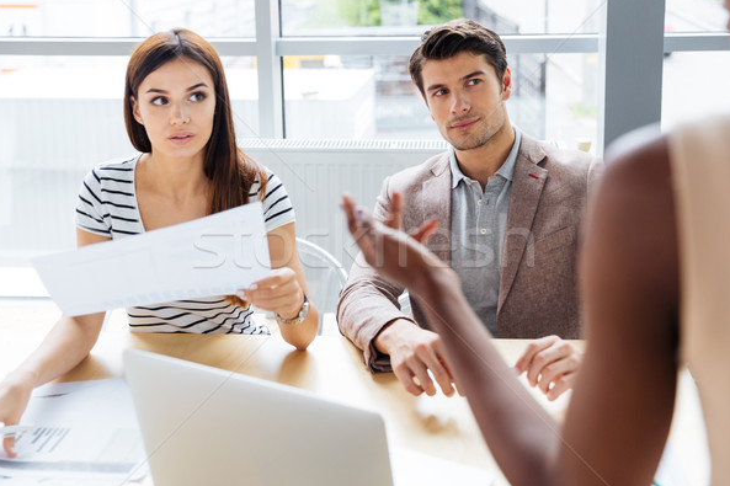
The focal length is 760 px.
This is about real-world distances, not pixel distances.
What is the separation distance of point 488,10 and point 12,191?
2014 mm

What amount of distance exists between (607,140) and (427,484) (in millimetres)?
1902

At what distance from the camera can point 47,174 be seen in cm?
304

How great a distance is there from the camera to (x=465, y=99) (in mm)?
1724

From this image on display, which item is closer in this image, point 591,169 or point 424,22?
point 591,169

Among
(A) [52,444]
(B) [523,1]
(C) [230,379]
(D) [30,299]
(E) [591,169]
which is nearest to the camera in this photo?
(C) [230,379]

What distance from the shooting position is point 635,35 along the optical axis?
8.25 feet

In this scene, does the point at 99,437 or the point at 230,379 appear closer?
the point at 230,379

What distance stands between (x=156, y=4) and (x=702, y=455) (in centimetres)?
253

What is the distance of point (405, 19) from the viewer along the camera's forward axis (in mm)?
2750

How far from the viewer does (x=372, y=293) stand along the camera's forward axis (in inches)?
59.6

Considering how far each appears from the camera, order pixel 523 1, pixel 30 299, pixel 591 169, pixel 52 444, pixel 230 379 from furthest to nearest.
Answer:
pixel 30 299 → pixel 523 1 → pixel 591 169 → pixel 52 444 → pixel 230 379

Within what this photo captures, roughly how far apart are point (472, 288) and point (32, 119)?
2128 mm

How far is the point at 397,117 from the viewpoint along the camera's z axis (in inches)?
113

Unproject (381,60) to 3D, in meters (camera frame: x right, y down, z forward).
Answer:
(0.06, -0.67, 2.81)

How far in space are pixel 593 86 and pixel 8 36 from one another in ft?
7.35

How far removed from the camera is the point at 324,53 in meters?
2.80

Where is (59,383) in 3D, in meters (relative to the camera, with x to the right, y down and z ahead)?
(-0.52, 0.24, 1.29)

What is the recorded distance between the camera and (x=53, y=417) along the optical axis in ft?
3.84

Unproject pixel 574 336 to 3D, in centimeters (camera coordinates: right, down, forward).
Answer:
(45, 20, 162)

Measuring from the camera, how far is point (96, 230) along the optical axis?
1.60m

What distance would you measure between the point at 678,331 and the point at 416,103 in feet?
8.16
